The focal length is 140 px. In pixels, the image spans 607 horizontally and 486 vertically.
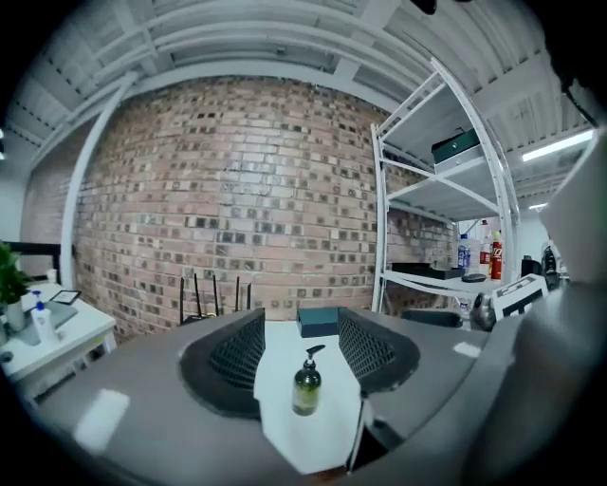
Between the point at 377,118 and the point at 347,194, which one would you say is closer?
the point at 347,194

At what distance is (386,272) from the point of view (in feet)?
2.249

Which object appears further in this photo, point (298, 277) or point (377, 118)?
point (377, 118)

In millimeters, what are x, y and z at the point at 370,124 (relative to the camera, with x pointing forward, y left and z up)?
(831, -499, 860)

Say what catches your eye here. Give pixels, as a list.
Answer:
- bottle (305,384)

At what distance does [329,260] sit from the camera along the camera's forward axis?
70.8cm

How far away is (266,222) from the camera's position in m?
0.656

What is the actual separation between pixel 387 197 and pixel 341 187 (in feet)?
0.878

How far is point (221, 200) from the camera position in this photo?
0.618 m

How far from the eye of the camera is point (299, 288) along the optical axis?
2.198ft

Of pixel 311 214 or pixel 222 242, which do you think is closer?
pixel 222 242

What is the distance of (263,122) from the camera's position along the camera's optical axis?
0.671m

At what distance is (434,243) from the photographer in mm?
890

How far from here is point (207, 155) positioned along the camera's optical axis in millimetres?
606

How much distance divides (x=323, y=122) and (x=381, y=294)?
107.2 centimetres

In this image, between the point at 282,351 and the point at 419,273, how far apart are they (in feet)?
2.108

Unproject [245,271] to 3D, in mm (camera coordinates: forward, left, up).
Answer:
(626, 265, -139)

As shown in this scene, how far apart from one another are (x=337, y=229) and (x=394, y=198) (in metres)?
0.378
